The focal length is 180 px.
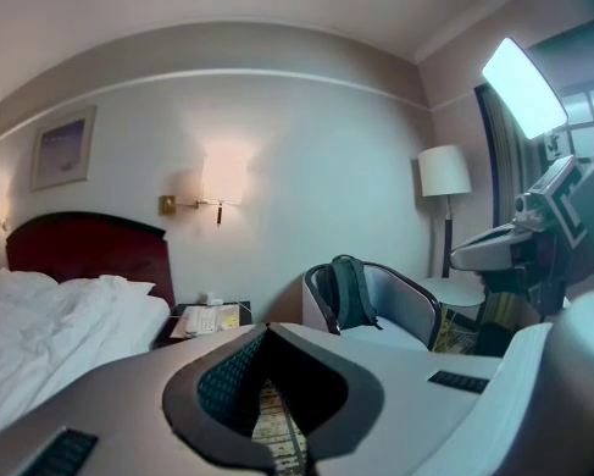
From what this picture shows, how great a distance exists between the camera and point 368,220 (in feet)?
4.830

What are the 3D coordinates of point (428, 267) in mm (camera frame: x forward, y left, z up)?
(1797, -1400, -321)

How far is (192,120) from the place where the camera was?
0.981 m

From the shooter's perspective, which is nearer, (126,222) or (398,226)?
(126,222)

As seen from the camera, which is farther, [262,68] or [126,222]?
[262,68]

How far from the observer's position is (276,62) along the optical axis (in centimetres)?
109.7

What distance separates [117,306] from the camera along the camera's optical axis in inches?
24.47

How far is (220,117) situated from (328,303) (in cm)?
142.2

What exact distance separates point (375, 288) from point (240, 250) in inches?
39.52

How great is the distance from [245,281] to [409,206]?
1.551 meters

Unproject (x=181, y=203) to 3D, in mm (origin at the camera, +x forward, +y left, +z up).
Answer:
(1034, 743, 224)

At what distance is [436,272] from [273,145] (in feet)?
6.739

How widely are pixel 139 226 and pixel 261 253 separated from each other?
854 millimetres

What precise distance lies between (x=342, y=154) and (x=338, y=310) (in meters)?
1.101

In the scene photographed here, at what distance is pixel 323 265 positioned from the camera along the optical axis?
1354 millimetres

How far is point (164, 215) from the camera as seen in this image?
100.7cm

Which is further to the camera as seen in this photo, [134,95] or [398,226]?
[398,226]

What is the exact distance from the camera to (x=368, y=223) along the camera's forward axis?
4.843ft

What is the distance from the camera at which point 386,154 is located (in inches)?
57.75

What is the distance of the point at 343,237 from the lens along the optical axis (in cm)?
141.4

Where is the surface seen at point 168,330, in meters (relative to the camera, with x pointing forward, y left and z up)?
(0.793, 0.668, -0.511)
